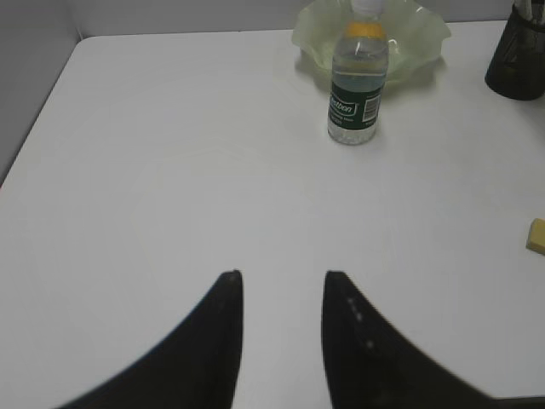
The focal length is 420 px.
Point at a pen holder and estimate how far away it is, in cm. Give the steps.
Position in the image: (515, 74)
Endpoints: (509, 97), (539, 24)
Size in pixels = sqrt((539 - 509)^2 + (97 - 24)^2) = 79 px
Real size ≈ 9.4 cm
Distance = focal length * real size / size in pixels = 420 * 9.4 / 79 = 50.0 cm
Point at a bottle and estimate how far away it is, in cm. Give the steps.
Position in the image: (360, 55)
Endpoints: (333, 69), (385, 74)
Size in pixels = sqrt((385 - 333)^2 + (74 - 69)^2) = 52 px
Real size ≈ 5.5 cm
Distance = focal length * real size / size in pixels = 420 * 5.5 / 52 = 44.4 cm
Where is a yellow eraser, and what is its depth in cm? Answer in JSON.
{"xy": [536, 239], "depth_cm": 39.7}
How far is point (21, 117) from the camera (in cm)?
51.4
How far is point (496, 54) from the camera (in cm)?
56.2
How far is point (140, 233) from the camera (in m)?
0.421
